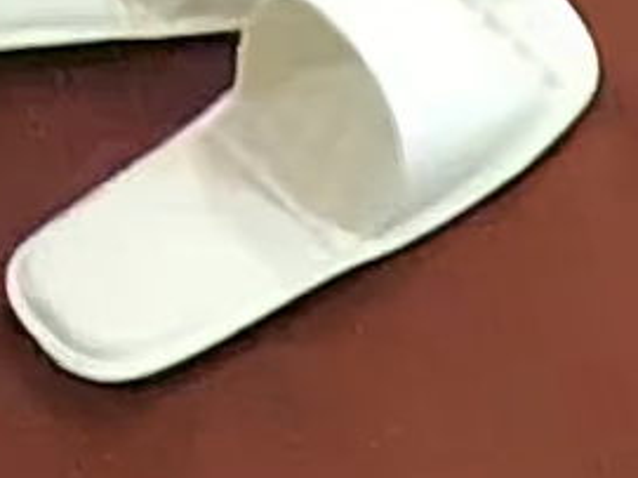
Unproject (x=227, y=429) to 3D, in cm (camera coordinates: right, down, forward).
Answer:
(-2.8, 5.9, 44.4)

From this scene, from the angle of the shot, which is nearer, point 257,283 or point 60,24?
point 257,283

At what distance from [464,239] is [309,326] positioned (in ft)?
0.21

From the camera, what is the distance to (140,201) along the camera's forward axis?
0.49 meters

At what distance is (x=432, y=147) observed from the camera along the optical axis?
1.638ft

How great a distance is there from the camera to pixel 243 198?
0.49 meters

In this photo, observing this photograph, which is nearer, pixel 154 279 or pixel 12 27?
pixel 154 279

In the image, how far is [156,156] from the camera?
509 millimetres

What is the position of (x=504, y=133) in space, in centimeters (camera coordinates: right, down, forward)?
(6.7, -3.8, 50.7)

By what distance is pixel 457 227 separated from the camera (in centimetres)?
49.1

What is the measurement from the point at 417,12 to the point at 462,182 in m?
0.07

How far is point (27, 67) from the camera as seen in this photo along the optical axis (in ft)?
1.73

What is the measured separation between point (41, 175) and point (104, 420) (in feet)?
0.34

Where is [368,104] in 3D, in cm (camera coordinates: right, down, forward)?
(1.8, -4.7, 50.0)

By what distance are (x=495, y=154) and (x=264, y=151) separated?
3.21 inches

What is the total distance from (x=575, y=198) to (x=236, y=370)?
13.4 cm

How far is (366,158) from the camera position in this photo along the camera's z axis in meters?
0.49

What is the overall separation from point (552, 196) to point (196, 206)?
12.4cm

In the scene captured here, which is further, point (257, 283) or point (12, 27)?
point (12, 27)

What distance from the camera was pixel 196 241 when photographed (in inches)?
18.92

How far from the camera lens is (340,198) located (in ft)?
1.60
